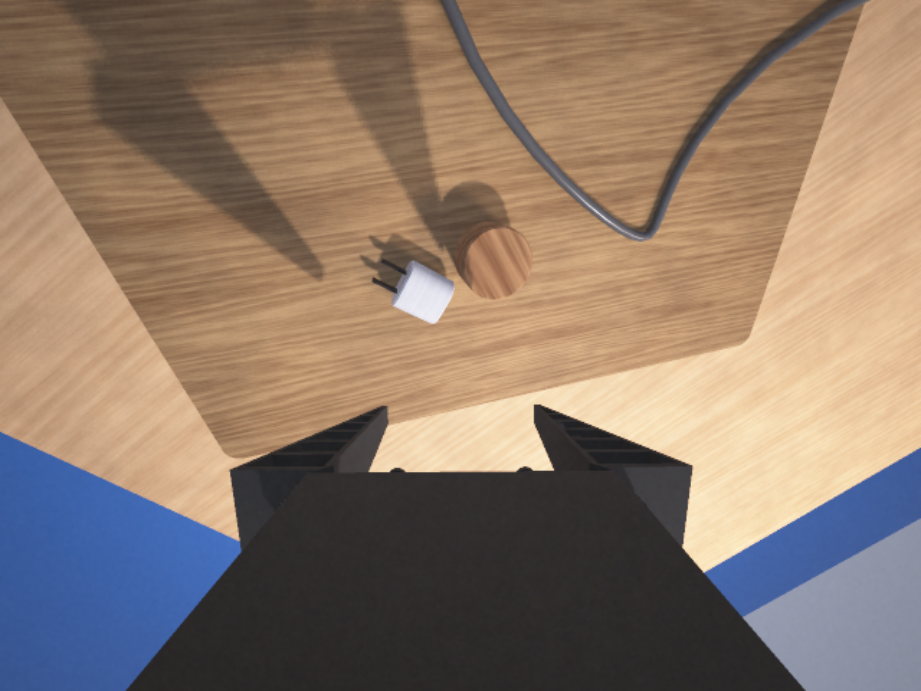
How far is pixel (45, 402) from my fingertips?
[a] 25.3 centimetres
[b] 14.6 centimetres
a
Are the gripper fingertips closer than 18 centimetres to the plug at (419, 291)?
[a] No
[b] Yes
b
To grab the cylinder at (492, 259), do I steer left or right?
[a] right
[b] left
a
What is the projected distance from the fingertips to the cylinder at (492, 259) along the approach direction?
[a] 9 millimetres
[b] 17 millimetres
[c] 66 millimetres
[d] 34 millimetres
d
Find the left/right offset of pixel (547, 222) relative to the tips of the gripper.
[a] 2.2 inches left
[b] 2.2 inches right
b
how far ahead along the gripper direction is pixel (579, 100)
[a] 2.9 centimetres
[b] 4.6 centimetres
b
